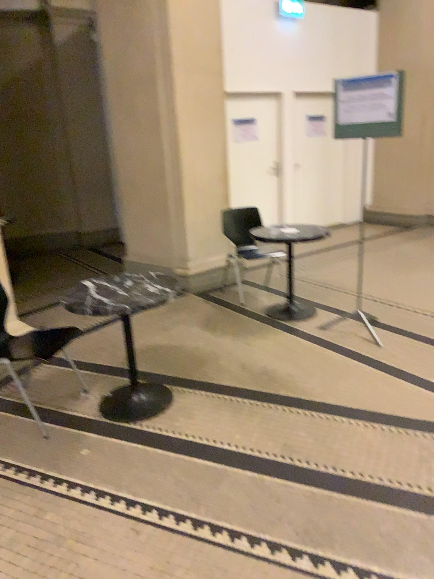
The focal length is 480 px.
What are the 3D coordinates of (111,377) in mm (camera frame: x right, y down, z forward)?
(-687, 616, 3135)

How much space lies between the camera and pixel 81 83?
191 inches

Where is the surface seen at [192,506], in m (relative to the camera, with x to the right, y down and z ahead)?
(-0.10, 0.94, 2.02)

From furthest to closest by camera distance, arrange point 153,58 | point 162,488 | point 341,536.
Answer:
point 153,58
point 162,488
point 341,536

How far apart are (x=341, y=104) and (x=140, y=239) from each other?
8.04 feet

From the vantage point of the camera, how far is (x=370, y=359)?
10.7 ft

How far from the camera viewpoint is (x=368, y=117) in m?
3.25

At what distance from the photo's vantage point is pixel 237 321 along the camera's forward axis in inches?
159

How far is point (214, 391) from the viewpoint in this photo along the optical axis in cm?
292

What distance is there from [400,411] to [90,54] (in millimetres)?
4212

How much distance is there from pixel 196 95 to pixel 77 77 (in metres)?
1.29

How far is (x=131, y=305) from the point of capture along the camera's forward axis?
259 centimetres

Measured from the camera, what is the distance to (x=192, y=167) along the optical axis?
469cm

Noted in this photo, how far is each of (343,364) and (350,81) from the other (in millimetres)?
1905

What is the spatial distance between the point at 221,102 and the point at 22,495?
3858 millimetres

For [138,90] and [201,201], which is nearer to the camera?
[138,90]

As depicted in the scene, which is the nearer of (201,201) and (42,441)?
(42,441)

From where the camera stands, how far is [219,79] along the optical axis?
4.62 meters

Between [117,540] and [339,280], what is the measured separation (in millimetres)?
3633

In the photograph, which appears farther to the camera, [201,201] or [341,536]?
[201,201]

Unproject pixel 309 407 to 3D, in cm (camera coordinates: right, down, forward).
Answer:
(53, 70, 271)

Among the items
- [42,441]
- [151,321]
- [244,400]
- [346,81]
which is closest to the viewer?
[42,441]

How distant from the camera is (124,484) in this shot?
2193 millimetres
